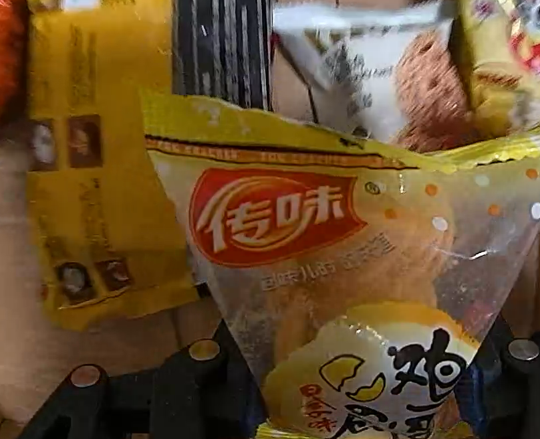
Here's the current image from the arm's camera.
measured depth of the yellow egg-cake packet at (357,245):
68 millimeters
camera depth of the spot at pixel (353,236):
67 millimeters
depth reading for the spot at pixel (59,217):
138 millimeters
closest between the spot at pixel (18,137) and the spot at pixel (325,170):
the spot at pixel (325,170)
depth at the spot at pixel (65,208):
138 millimeters
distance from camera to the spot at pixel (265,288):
73 millimeters
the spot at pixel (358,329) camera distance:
71 millimeters
